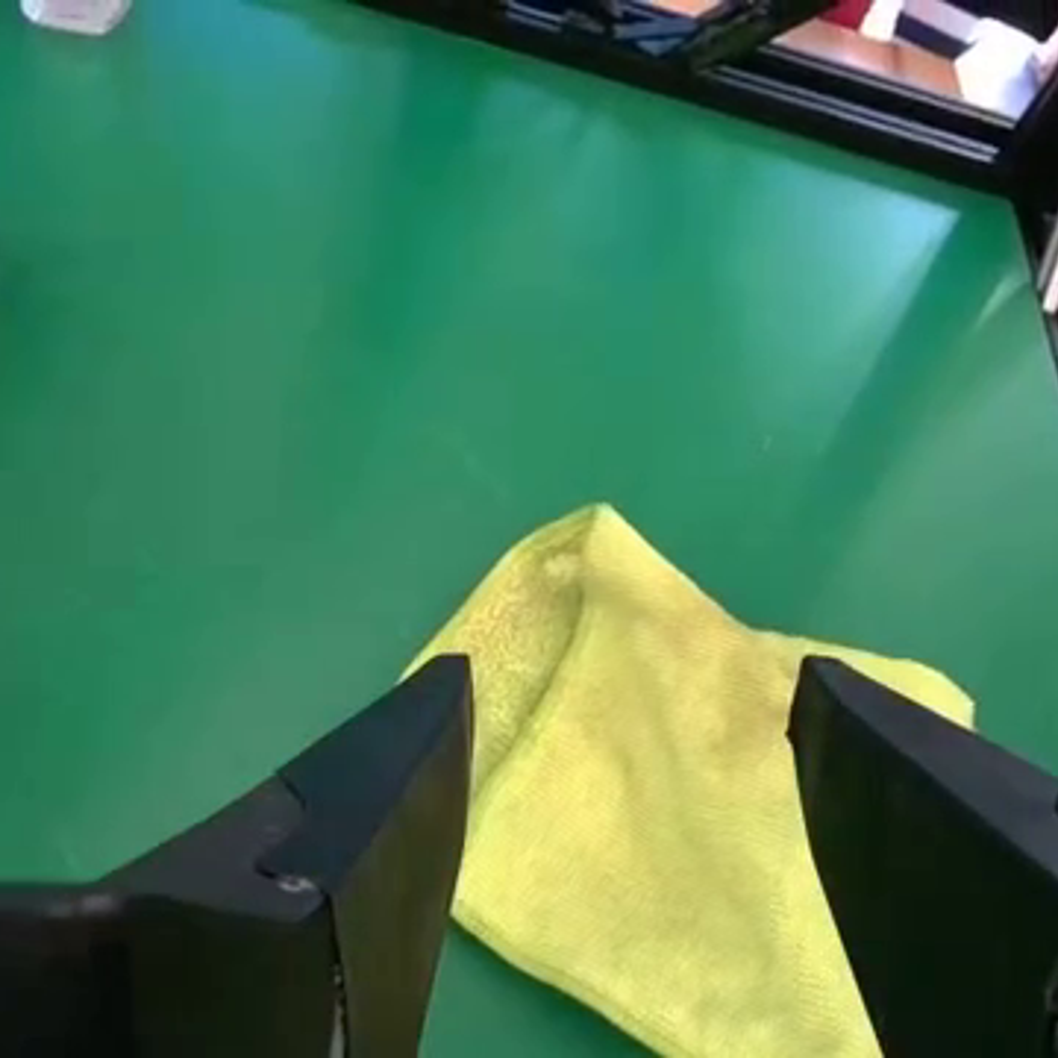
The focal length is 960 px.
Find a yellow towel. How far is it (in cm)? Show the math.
Pixel: (639, 883)
Edges: (578, 996), (762, 631)
Size in pixels = sqrt((762 - 578)^2 + (996 - 631)^2) = 409 px
Real size: about 12.4 cm
Depth = focal length * real size / size in pixels = 960 * 12.4 / 409 = 29.1 cm
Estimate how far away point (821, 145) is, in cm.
56.4
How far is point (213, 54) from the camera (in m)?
0.492
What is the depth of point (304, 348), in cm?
38.1
